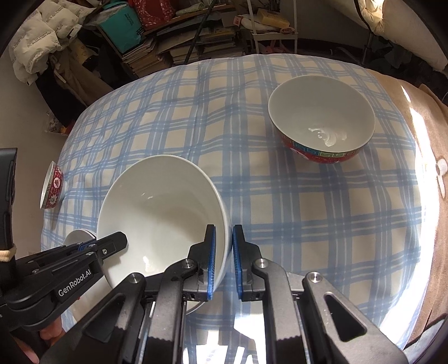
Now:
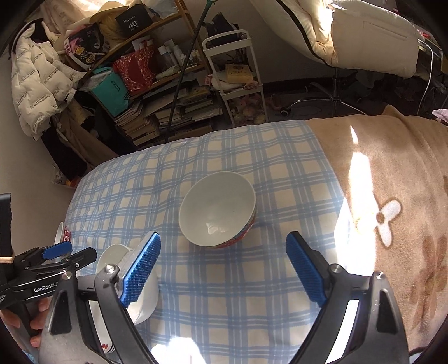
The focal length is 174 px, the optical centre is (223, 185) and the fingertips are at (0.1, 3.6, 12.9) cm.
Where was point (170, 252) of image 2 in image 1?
[239, 176]
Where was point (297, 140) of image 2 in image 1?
[364, 79]
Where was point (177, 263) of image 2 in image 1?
[252, 192]
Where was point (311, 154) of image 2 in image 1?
[380, 94]
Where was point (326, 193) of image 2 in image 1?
[403, 132]
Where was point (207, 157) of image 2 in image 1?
[273, 70]
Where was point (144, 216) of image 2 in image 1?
[184, 130]
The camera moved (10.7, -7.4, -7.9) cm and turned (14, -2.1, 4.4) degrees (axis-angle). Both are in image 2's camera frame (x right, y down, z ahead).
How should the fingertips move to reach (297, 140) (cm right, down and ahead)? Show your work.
In image 1: (364, 79)
Lens distortion: too large to triangulate
Depth ≈ 29.5 cm
Right of the camera ≈ 13.7 cm
Down from the camera ≈ -8.3 cm
From the fingertips = (right, down, depth) − fingertips = (13.7, -8.3, 29.5) − (0.1, 3.6, 12.9) = (13.6, -11.9, 16.6) cm
If I closed now, would that point be between the fingertips? no
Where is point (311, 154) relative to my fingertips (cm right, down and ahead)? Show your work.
In image 1: (380, 94)
Lens distortion: too large to triangulate
Depth ≈ 26.9 cm
Right of the camera ≈ 15.1 cm
Down from the camera ≈ -5.5 cm
From the fingertips = (right, down, depth) − fingertips = (15.1, -5.5, 26.9) − (0.1, 3.6, 12.9) = (15.0, -9.1, 14.0) cm
If I closed now, would that point be between the fingertips? no
